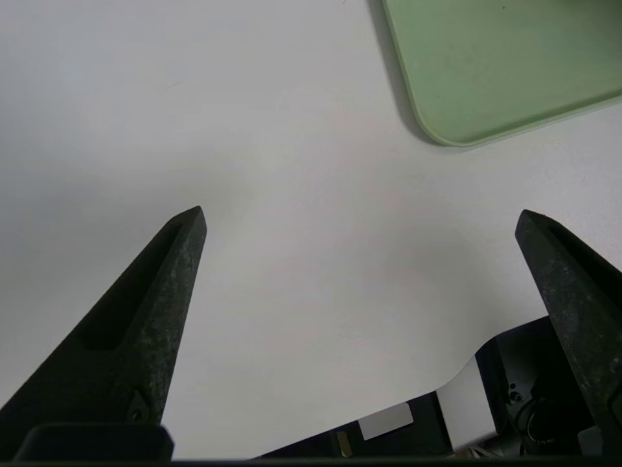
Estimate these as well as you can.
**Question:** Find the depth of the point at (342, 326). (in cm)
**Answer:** 29.6 cm

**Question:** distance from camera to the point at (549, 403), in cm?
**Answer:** 43.3 cm

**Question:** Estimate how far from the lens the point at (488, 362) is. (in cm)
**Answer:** 41.1 cm

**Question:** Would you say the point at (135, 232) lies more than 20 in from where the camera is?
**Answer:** no

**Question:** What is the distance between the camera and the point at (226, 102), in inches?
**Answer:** 11.1 in

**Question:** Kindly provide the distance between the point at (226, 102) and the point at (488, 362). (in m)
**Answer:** 0.346 m

